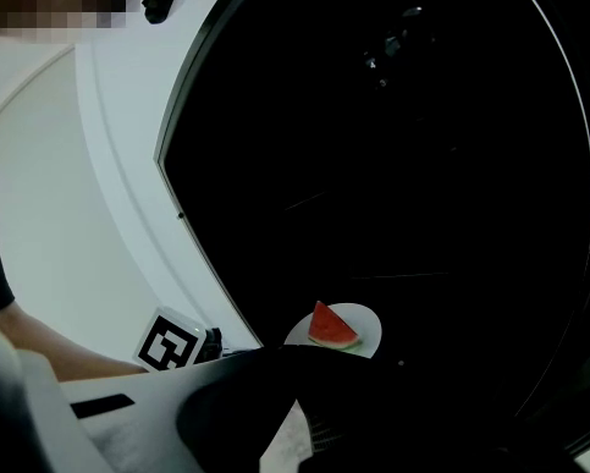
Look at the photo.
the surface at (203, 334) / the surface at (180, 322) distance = 29 millimetres
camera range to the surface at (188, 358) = 147 millimetres
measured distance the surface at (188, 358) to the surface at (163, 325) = 46 millimetres
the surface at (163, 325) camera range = 158 millimetres
